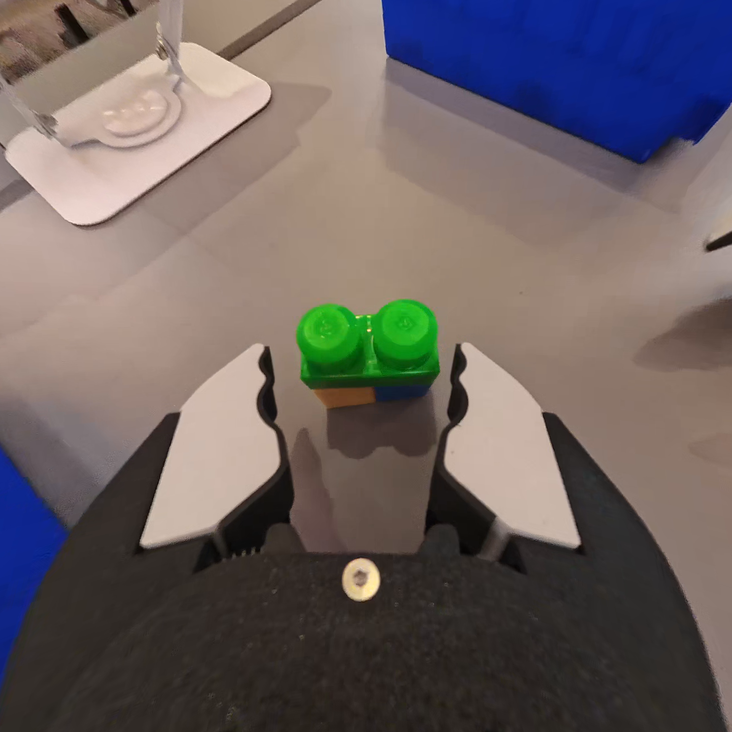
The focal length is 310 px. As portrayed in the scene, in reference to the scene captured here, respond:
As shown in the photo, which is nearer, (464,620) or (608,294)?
(464,620)

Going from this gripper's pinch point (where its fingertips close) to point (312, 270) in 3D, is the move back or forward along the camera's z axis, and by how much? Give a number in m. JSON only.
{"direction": "forward", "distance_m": 0.086}

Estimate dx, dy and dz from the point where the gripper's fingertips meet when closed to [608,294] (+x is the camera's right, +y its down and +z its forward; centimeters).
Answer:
(16.3, -3.8, 6.2)

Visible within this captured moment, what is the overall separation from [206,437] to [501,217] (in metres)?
0.249

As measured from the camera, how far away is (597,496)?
6.5cm

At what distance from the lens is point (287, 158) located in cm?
27.2

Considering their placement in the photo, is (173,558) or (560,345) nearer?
(173,558)

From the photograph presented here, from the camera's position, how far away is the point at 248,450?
2.99 inches

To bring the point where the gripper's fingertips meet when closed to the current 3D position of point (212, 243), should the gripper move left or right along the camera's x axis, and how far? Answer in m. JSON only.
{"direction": "left", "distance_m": 0.121}

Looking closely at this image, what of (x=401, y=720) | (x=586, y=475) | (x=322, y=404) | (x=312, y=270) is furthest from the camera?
(x=312, y=270)

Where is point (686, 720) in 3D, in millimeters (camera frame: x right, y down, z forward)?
(41, 45, 39)

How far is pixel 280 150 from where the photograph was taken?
0.908 feet

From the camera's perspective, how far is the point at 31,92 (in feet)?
1.096

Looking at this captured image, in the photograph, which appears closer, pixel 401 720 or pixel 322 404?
pixel 401 720

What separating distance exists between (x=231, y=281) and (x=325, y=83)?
238 mm

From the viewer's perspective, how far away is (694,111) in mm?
199

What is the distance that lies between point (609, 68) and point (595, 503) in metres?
0.299

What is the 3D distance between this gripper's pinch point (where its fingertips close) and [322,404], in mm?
66

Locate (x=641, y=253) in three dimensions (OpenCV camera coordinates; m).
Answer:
(0.192, -0.078, 0.214)

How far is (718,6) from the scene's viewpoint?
0.533 feet

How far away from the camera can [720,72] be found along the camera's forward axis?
7.05 inches

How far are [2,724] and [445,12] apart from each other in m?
0.408

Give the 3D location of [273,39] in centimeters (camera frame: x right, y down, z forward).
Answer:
(-10.3, -36.1, 33.9)

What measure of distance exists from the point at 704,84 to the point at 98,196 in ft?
1.462

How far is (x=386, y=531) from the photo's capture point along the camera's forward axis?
0.166 m

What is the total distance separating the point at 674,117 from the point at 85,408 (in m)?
0.438

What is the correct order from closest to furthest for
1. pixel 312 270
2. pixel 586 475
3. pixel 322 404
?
pixel 586 475 → pixel 322 404 → pixel 312 270
